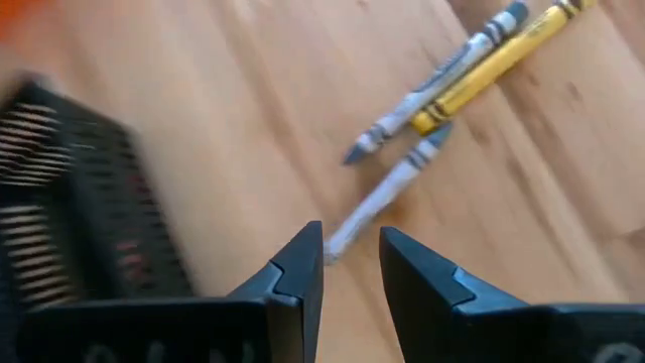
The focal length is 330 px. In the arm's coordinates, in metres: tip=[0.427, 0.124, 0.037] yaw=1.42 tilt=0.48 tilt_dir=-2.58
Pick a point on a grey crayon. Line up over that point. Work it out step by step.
Grey crayon: pixel (388, 192)
Spot straight below the gripper: (381, 222)
Offset right in the picture ≈ 0.004 m
Offset up in the picture ≈ 0.014 m
Picture right, in the arm's axes = (cos(yaw), sin(yaw)) = (cos(1.42), sin(1.42)) = (0.150, 0.989)
Picture up, in the arm's axes = (-sin(yaw), cos(yaw)) = (-0.989, 0.150)
Move = offset right × picture right + offset up × picture up = 0.004 × (0.150, 0.989) + 0.014 × (-0.989, 0.150) = (-0.013, 0.006) m
Goal = tip + move = (0.427, 0.124) + (-0.013, 0.006) = (0.414, 0.130) m
Distance to move = √((-0.013)² + 0.006²) = 0.014 m
Lined up already (within 0.02 m)? 0.014 < 0.02, so yes
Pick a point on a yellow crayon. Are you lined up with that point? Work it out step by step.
Yellow crayon: pixel (500, 61)
Spot straight below the gripper: (381, 222)
Offset right in the picture ≈ 0.048 m
Offset up in the picture ≈ 0.067 m
Picture right, in the arm's axes = (cos(yaw), sin(yaw)) = (cos(1.42), sin(1.42)) = (0.150, 0.989)
Picture up, in the arm's axes = (-sin(yaw), cos(yaw)) = (-0.989, 0.150)
Move = offset right × picture right + offset up × picture up = 0.048 × (0.150, 0.989) + 0.067 × (-0.989, 0.150) = (-0.059, 0.058) m
Goal = tip + move = (0.427, 0.124) + (-0.059, 0.058) = (0.368, 0.182) m
Distance to move = √((-0.059)² + 0.058²) = 0.083 m
Lined up (within 0.02 m)? 0.083 ≥ 0.02, so no
